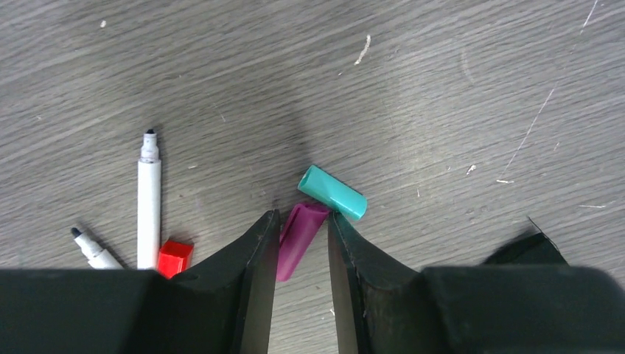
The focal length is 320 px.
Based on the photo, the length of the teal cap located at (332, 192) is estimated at 0.03 m.
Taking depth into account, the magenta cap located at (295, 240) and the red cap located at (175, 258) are 0.05 m apart.
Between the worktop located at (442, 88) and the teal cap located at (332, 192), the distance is 0.06 m.
